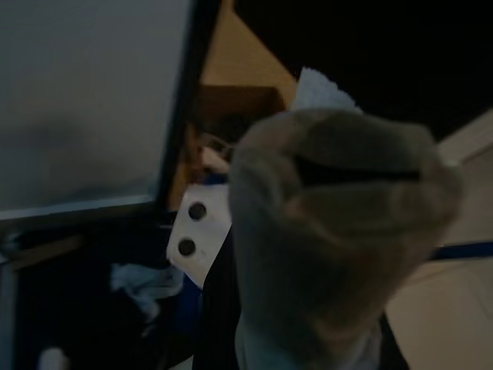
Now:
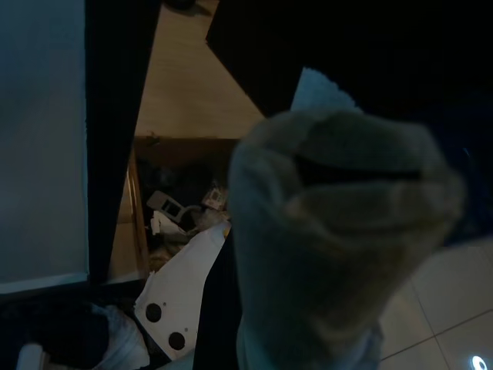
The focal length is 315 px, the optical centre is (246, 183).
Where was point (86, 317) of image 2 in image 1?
[156, 231]
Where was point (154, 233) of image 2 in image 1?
[203, 165]
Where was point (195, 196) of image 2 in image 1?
[235, 139]
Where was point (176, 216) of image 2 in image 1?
[222, 152]
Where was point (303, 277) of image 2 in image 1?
on the gripper
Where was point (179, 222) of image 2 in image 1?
[224, 156]
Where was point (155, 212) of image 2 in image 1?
[205, 148]
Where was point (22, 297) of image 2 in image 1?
[106, 215]
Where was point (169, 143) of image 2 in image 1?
[213, 90]
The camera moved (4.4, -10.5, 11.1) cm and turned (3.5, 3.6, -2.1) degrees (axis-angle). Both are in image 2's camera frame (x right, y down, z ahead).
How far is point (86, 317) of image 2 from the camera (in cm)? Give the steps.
Same point in image 1: (156, 231)
Lens distortion: small
With the camera's turn undone = (156, 231) rotated by (-3.5, -3.6, 2.1) degrees = (131, 248)
Shift in y = 248 - 317 = -69 px
Pixels from centre = 248 - 183 = 65 px
Depth = (focal length * move down - pixels from centre * move ahead) / shift = (315 * (-10.5) - 65 * 11.1) / (-69) = (-3307.5 - 721.5) / (-69) = -4029 / (-69) = 58.4 cm
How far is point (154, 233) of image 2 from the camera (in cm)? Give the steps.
Same point in image 1: (203, 165)
Lens distortion: small
With the camera's turn undone = (203, 165) rotated by (-3.5, -3.6, 2.1) degrees = (183, 182)
Shift in y = 182 - 233 = -51 px
Pixels from centre = 182 - 183 = -1 px
Depth = (focal length * move down - pixels from centre * move ahead) / shift = (315 * (-10.5) - (-1) * 11.1) / (-51) = (-3307.5 - (-11.1)) / (-51) = -3296.4 / (-51) = 64.6 cm
